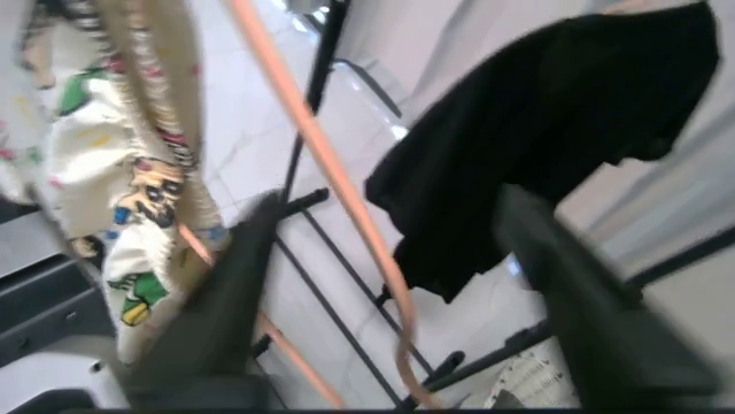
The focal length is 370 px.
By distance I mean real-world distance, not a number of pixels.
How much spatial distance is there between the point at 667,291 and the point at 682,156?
0.463 m

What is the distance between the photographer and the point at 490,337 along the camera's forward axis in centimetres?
127.8

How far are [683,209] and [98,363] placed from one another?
1.384 meters

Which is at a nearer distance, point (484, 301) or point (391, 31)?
point (484, 301)

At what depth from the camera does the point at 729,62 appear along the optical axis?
913 millimetres

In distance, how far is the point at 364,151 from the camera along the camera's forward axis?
5.363ft

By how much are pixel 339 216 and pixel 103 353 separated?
1.081 m

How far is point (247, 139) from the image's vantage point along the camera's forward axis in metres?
1.445

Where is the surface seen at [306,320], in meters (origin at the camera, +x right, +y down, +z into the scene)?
(-0.179, 0.336, 1.116)

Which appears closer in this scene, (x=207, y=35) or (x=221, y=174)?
(x=221, y=174)

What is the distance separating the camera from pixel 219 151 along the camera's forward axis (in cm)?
136.9

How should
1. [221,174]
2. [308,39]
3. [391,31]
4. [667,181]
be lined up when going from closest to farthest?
[667,181], [221,174], [391,31], [308,39]

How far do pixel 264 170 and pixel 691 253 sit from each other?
122.9 cm

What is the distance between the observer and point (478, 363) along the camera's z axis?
2.709 ft

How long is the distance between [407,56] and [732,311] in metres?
1.476

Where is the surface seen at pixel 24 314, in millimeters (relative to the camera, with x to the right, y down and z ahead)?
(-286, 89, 306)

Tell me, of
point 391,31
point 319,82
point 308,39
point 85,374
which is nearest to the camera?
point 85,374

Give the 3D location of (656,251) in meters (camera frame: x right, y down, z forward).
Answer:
(0.937, 0.138, 1.182)

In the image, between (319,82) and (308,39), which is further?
(308,39)

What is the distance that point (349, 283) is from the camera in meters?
1.233

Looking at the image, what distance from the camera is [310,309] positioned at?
1.139 metres

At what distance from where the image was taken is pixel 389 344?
1152 mm

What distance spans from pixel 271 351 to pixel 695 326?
4.399 feet
